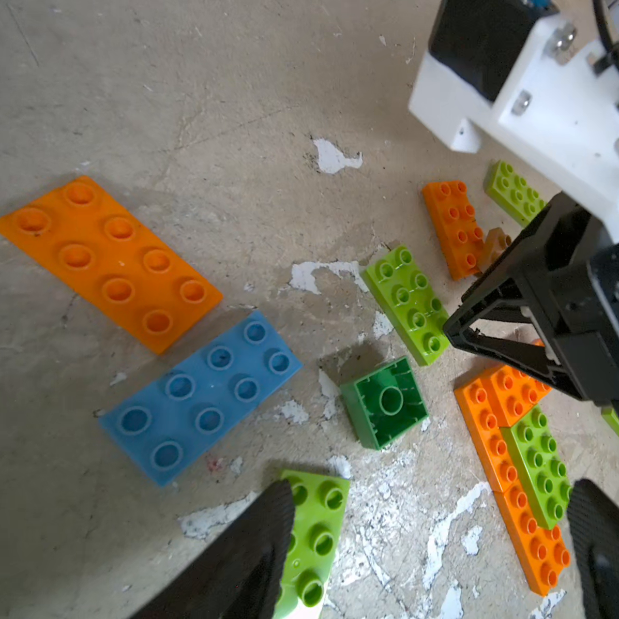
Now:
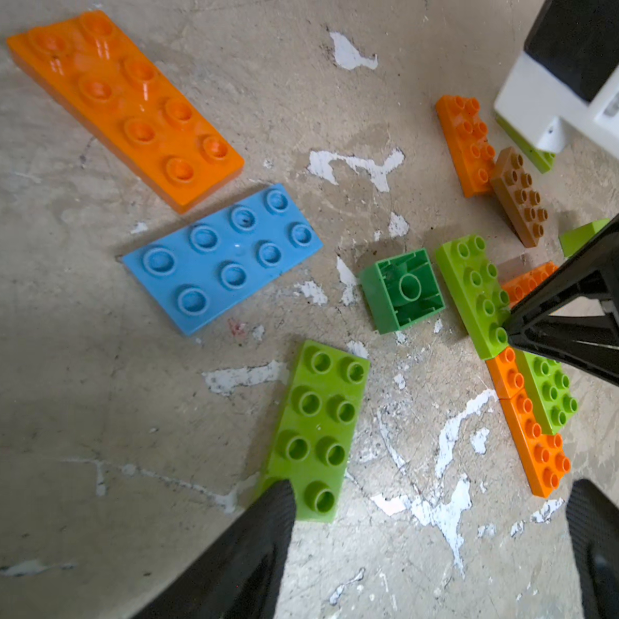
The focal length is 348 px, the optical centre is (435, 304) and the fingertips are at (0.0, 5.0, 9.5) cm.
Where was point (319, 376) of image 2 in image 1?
[296, 508]
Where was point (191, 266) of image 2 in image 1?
[165, 418]
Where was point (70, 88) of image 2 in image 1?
[51, 259]
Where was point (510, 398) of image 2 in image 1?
[503, 492]
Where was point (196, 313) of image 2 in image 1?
[169, 467]
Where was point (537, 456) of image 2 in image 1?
[533, 553]
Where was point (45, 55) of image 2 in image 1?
[28, 233]
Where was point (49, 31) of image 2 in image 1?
[31, 209]
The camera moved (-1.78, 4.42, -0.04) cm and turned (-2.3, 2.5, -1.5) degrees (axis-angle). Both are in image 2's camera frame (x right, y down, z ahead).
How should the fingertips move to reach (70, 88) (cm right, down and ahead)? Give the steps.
Match in image 1: (51, 259)
Lens distortion: small
With the camera's turn undone = (51, 259) rotated by (2.3, -2.5, 1.5) degrees = (14, 231)
Disparity in y = 231 - 88 = 143 px
Pixels from centre = 231 - 304 = -73 px
Depth = (focal length · move down - pixels from centre · move ahead) / disparity = (348 · 4.42 - (-73) · (-0.04)) / 143 = (1538.16 - 2.92) / 143 = 1535.24 / 143 = 10.7 cm
Right of the camera ≈ -11.3 cm
Down from the camera ≈ -6.2 cm
From the fingertips = (right, down, depth) - fingertips = (-11.3, -6.2, 10.7) - (0.0, 5.0, 9.5) = (-11.3, -11.2, 1.2) cm
Would the fingertips close on that exact spot? no
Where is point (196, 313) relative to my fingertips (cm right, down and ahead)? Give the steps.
Match in image 1: (169, 467)
Lens distortion: small
With the camera's turn undone = (169, 467) rotated by (2.3, -2.5, 1.5) degrees = (145, 448)
Disparity in y = 448 - 313 = 135 px
Pixels from centre = 448 - 304 = 144 px
Depth = (focal length · move down - pixels from centre · move ahead) / disparity = (348 · 4.42 - 144 · (-0.04)) / 135 = (1538.16 - (-5.76)) / 135 = 1543.92 / 135 = 11.4 cm
Right of the camera = (x - centre x) · depth / focal length = (196 - 435) · 11.4 / 348 = -7.8 cm
Down from the camera = (y - centre y) · depth / focal length = (313 - 304) · 11.4 / 348 = 0.3 cm
From the fingertips = (right, down, depth) - fingertips = (-7.8, 0.3, 11.4) - (0.0, 5.0, 9.5) = (-7.8, -4.7, 1.9) cm
Would the fingertips close on that exact spot? no
